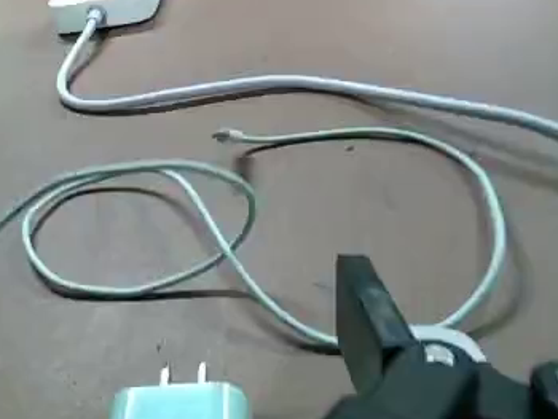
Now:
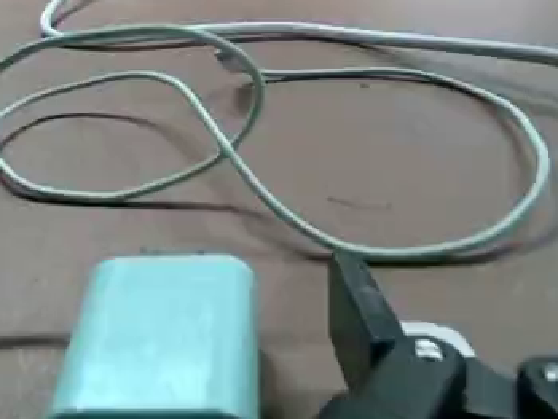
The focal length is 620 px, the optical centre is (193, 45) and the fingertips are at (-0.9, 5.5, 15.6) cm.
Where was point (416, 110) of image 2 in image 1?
[396, 177]
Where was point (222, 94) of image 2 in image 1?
[225, 165]
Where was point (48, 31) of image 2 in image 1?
[65, 96]
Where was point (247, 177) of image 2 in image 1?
[246, 281]
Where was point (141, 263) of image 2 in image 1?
[152, 393]
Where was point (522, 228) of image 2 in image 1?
[481, 309]
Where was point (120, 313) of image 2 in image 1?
out of view
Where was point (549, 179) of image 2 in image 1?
[508, 253]
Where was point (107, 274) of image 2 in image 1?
[124, 404]
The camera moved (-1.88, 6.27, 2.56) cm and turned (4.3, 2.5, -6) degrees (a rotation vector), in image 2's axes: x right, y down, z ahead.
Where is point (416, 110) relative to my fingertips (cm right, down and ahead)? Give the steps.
In image 1: (396, 177)
Lens distortion: small
With the camera's turn undone = (396, 177) rotated by (-4.3, -2.5, 6) degrees = (353, 244)
Parallax in y = 244 − 110 = 134 px
Pixels from centre = 244 − 45 = 199 px
Depth = (focal length × move down − pixels from centre × move ahead) / parallax = (620 × 6.27 − 199 × 2.56) / 134 = (3887.4 − 509.44) / 134 = 3377.96 / 134 = 25.2 cm
Right of the camera = (x − centre x) × depth / focal length = (416 − 193) × 25.2 / 620 = 9.1 cm
Down from the camera = (y − centre y) × depth / focal length = (110 − 45) × 25.2 / 620 = 2.6 cm
From the fingertips = (right, down, depth) − fingertips = (9.1, 2.6, 25.2) − (-0.9, 5.5, 15.6) = (10.0, -2.9, 9.6) cm
Between the fingers? no
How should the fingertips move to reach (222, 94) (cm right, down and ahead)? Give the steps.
In image 1: (225, 165)
Lens distortion: small
With the camera's turn undone = (225, 165) rotated by (-4.3, -2.5, 6) degrees = (183, 215)
Parallax in y = 215 − 94 = 121 px
Pixels from centre = 215 − 45 = 170 px
Depth = (focal length × move down − pixels from centre × move ahead) / parallax = (620 × 6.27 − 170 × 2.56) / 121 = (3887.4 − 435.2) / 121 = 3452.2 / 121 = 28.5 cm
Right of the camera = (x − centre x) × depth / focal length = (222 − 193) × 28.5 / 620 = 1.3 cm
Down from the camera = (y − centre y) × depth / focal length = (94 − 45) × 28.5 / 620 = 2.3 cm
From the fingertips = (right, down, depth) − fingertips = (1.3, 2.3, 28.5) − (-0.9, 5.5, 15.6) = (2.2, -3.2, 12.9) cm
Between the fingers? no
